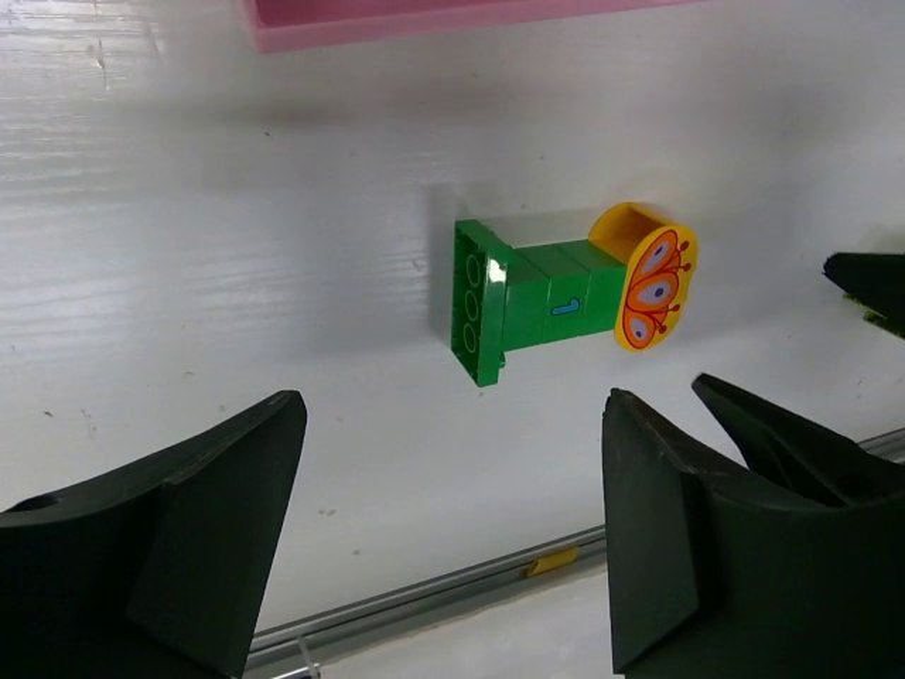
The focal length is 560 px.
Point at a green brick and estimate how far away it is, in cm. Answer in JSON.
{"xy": [526, 283], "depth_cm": 21.8}
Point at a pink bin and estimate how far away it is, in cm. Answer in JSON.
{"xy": [280, 24], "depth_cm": 10.7}
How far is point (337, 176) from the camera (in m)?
0.20
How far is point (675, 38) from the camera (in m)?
0.22
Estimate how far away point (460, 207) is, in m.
0.23
